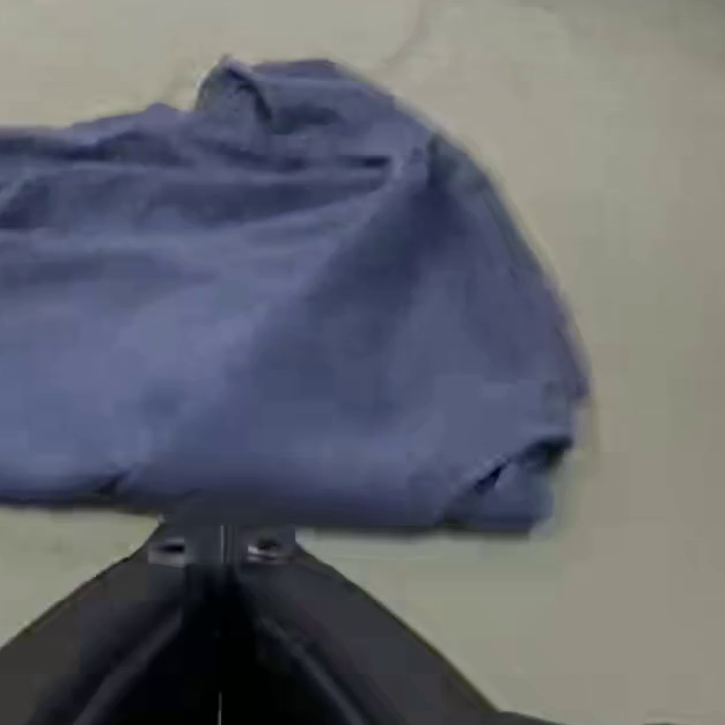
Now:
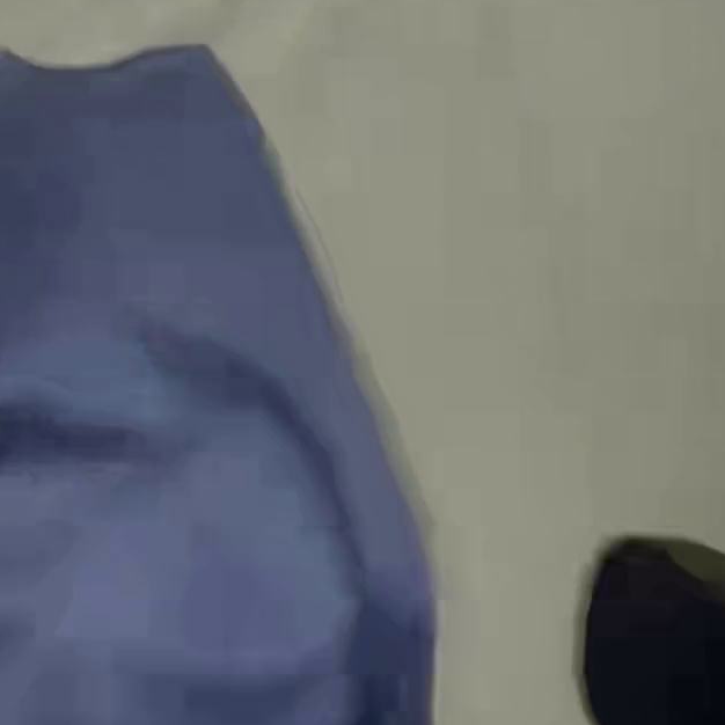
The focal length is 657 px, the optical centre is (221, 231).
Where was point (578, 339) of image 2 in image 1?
[571, 176]
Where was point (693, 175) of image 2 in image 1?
[636, 126]
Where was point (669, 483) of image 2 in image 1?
[629, 220]
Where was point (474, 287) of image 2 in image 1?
[515, 161]
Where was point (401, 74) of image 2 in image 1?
[471, 98]
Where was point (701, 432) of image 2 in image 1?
[645, 206]
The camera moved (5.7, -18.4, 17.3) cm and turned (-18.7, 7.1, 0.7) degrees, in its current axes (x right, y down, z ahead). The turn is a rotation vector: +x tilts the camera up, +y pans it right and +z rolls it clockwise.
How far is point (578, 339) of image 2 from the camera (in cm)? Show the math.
Same point in image 1: (571, 176)
Lens distortion: too large to triangulate
Depth by eye ≈ 17.7 cm
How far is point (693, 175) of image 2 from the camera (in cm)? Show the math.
Same point in image 1: (636, 126)
Lens distortion: too large to triangulate
Depth by eye ≈ 21.2 cm
